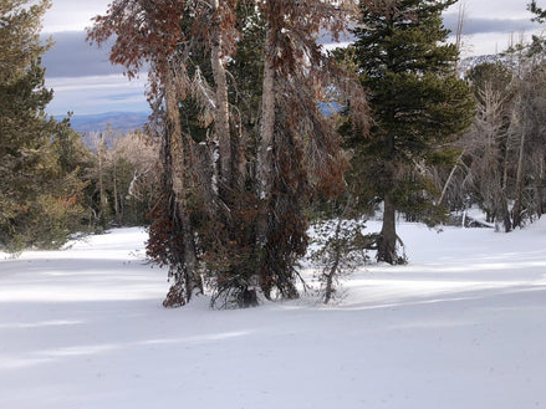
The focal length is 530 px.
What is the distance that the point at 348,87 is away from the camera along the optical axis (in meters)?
9.44

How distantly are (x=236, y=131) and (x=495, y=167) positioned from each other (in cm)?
2423

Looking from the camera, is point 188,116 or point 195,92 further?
point 188,116

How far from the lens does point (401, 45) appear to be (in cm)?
1701

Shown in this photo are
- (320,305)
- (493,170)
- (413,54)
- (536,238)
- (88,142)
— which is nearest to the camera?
(320,305)

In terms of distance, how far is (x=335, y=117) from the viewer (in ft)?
50.7

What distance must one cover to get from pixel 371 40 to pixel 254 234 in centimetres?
1008

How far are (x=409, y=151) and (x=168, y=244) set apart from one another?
10488mm

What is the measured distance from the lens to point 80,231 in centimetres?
2900

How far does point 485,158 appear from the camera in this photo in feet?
102

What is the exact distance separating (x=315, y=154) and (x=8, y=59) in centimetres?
1223

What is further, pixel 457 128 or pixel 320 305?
pixel 457 128

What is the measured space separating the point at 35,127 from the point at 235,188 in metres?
9.46

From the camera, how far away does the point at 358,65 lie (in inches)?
687

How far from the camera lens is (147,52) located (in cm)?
955

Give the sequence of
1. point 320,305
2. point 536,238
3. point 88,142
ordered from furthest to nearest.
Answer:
point 88,142 → point 536,238 → point 320,305

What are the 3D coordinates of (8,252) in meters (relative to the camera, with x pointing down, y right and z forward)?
(1.78, -9.66, 19.67)

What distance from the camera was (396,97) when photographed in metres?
16.6

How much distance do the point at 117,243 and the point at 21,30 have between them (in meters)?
12.6

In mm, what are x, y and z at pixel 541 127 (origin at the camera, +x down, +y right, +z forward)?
(-4368, 15230, 29822)

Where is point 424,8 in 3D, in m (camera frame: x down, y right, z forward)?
(-6.46, 5.00, 17.58)

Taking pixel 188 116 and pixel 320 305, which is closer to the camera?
pixel 320 305

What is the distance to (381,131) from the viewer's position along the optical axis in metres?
16.6
